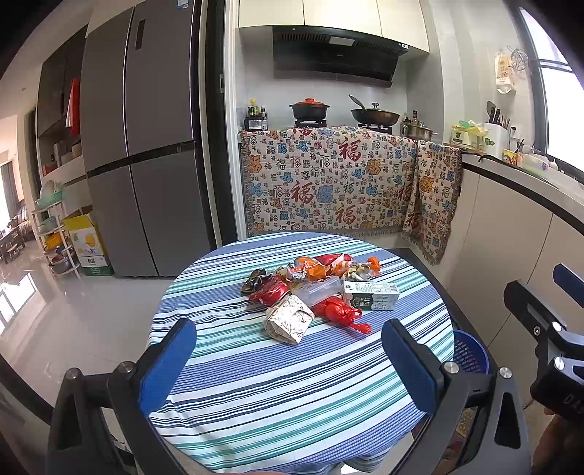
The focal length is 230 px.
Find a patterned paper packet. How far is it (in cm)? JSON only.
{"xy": [289, 319], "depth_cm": 39.1}
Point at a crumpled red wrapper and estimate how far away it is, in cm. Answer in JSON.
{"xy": [338, 312], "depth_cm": 40.5}
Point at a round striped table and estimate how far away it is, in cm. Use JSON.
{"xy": [277, 395], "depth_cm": 29.1}
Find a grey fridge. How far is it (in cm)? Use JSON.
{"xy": [146, 146], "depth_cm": 95.5}
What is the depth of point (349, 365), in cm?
33.3
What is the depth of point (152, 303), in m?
1.226
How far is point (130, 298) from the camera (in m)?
1.252
